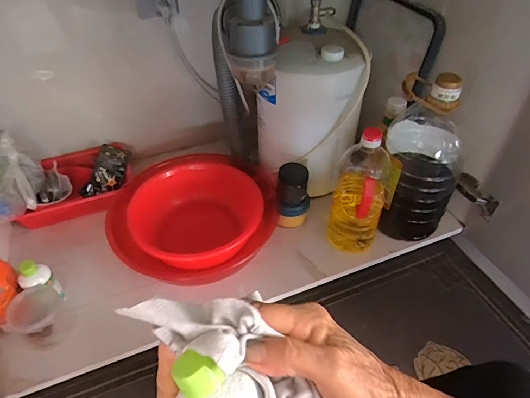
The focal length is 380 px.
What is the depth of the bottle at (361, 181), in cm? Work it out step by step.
Edges: (378, 128), (349, 252)
Physical size: about 25.4 cm
Size in pixels = sqrt((378 - 349)^2 + (252 - 128)^2) = 127 px
Distance from the camera = focal length * physical size / size in pixels = 380 * 25.4 / 127 = 76.0 cm
